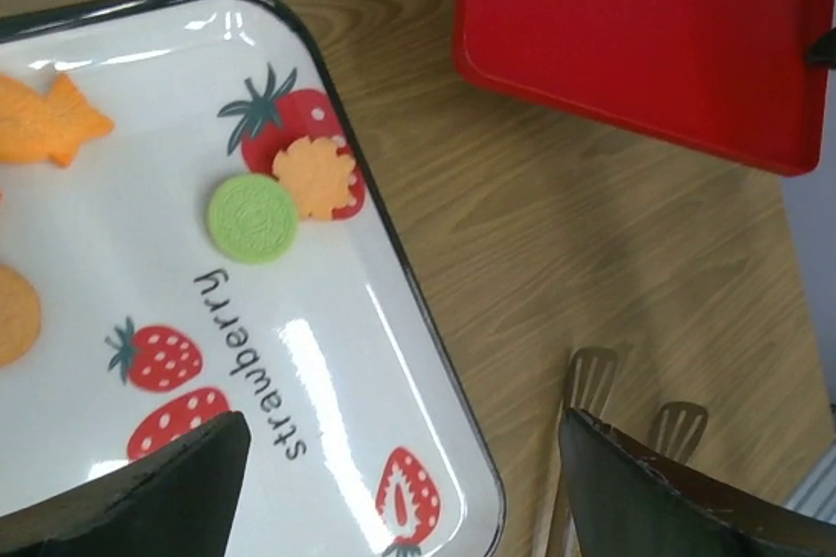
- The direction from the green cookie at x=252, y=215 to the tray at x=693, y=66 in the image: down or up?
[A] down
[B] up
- [B] up
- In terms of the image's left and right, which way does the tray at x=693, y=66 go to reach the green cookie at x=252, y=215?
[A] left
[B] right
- [A] left
